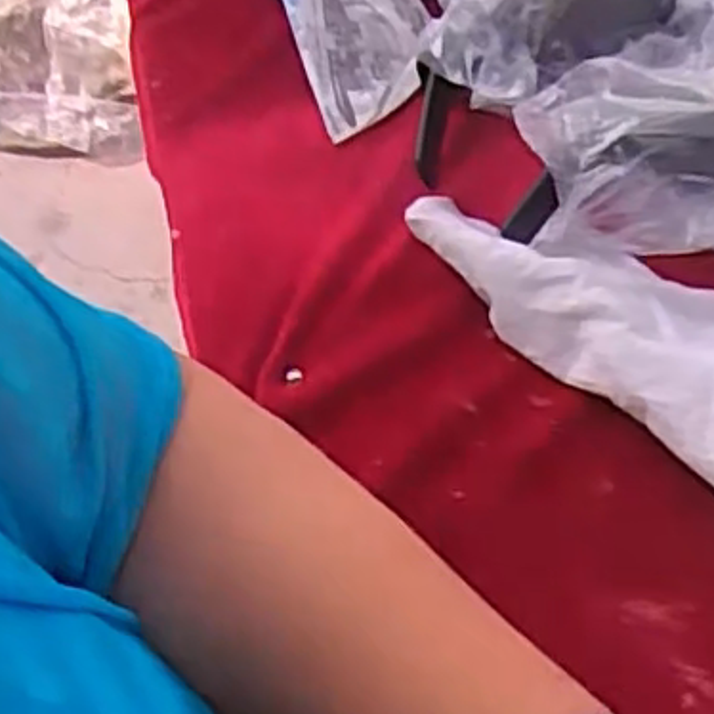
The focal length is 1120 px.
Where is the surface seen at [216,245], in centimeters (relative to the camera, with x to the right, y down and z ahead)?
(-5.9, -4.8, 48.0)

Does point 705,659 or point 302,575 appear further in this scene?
point 705,659

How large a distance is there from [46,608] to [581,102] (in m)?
0.293

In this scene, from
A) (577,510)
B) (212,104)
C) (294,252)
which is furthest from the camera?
(212,104)

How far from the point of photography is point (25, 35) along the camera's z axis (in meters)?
1.766

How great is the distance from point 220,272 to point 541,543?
7.25 inches

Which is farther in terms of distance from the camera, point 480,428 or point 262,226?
point 262,226

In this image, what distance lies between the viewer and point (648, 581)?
0.355 meters

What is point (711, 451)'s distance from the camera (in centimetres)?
35.6

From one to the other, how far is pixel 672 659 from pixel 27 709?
19.8 cm

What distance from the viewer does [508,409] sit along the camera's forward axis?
15.92 inches

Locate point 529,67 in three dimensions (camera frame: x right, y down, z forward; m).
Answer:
(0.078, -0.130, 0.498)

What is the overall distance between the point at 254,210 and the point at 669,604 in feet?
0.805

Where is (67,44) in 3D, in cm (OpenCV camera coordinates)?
(-43.4, -47.0, 171.4)

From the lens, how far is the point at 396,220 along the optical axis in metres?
0.463

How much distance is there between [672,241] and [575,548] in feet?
0.392

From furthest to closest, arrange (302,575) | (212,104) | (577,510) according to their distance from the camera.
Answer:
(212,104) > (577,510) > (302,575)

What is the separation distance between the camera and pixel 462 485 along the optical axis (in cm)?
38.9

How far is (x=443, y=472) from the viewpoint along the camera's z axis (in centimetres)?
39.3

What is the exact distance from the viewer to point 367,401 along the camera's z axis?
16.34 inches

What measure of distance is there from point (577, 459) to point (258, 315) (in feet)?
0.479

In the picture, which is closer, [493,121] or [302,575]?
[302,575]

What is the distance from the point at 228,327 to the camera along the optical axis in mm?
457
